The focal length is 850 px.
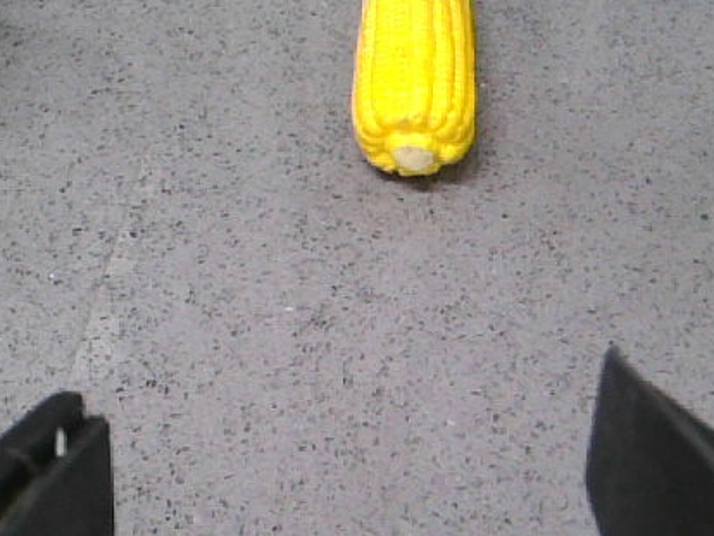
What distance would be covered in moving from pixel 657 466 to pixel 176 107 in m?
0.318

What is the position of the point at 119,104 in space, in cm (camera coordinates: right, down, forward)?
(-10.7, -7.4, 37.6)

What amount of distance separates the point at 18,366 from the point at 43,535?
0.224 m

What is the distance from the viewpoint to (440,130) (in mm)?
334

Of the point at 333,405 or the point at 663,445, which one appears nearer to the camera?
the point at 663,445

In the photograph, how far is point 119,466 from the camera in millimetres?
284

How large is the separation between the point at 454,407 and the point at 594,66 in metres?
0.199

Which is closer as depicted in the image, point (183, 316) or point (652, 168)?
point (183, 316)

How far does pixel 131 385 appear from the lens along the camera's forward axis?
301 millimetres

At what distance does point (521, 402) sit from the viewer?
307mm

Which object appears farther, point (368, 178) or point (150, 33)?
point (150, 33)

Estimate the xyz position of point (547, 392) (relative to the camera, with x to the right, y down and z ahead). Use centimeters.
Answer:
(6.8, 4.4, 31.1)

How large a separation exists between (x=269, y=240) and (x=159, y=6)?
15.6 cm

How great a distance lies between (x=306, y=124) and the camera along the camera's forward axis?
0.378 meters

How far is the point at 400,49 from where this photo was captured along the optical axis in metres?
0.345

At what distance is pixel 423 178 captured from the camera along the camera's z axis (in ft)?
1.195

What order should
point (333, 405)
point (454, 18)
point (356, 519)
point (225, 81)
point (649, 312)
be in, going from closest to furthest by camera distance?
point (356, 519)
point (333, 405)
point (649, 312)
point (454, 18)
point (225, 81)

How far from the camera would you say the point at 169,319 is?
1.038 ft

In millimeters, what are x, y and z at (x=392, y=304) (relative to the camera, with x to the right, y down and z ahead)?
(13, 14, 327)

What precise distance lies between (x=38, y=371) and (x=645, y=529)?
0.247 meters

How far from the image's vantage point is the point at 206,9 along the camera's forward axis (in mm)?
417

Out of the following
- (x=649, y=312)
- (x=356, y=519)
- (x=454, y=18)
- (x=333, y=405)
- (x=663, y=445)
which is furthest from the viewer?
(x=454, y=18)

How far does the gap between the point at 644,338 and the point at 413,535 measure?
11.7cm
